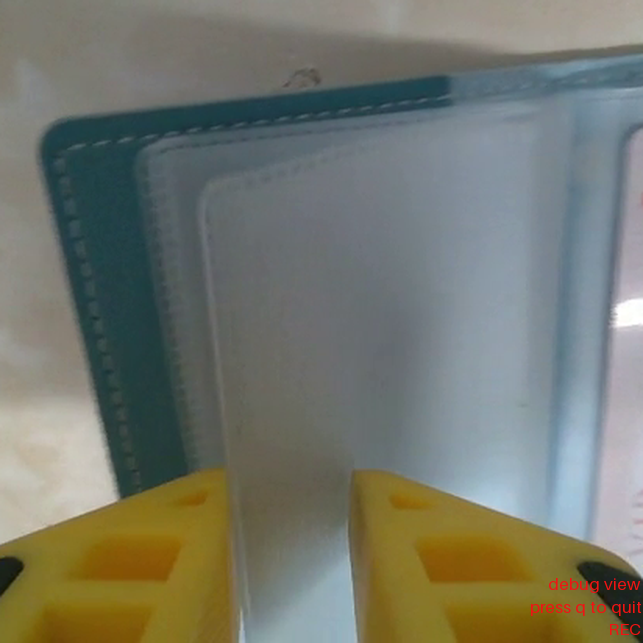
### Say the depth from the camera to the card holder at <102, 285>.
102 millimeters

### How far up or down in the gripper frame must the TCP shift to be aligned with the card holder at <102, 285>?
Up: 25 millimeters

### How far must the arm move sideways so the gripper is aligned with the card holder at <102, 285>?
Left: 33 millimeters

